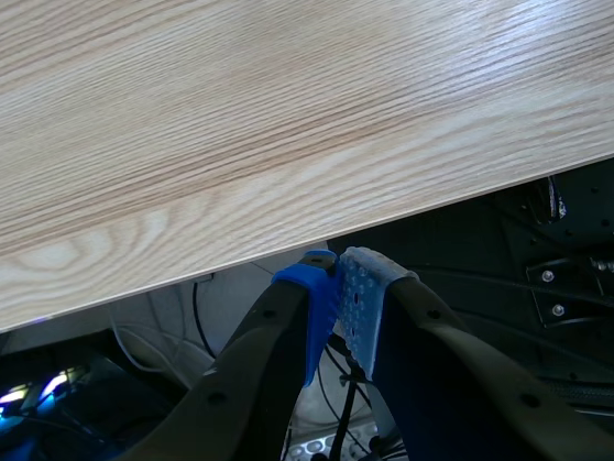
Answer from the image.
Input: what depth is the surface at column 276, row 44 at
I need it in mm. Number only.
Output: 201
Input: In three-dimensional space, how far apart are the surface at column 90, row 336 and the surface at column 335, row 191, in mm? Number only.
Output: 951
Input: how far away is the surface at column 335, row 191 from the camera in this shot
I need it in mm. Number only.
Output: 192
